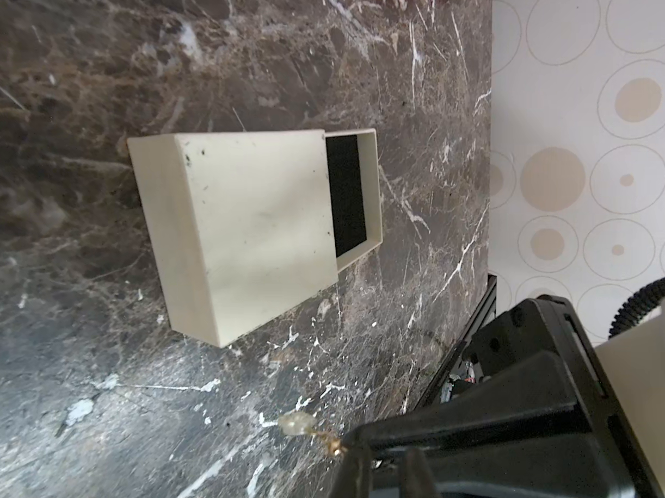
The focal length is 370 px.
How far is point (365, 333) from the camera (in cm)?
31.7
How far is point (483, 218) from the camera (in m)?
0.62
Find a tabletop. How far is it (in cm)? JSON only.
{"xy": [34, 442], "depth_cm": 12.8}
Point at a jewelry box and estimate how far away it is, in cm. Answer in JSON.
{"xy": [248, 228], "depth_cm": 15.3}
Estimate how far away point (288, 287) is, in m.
0.18
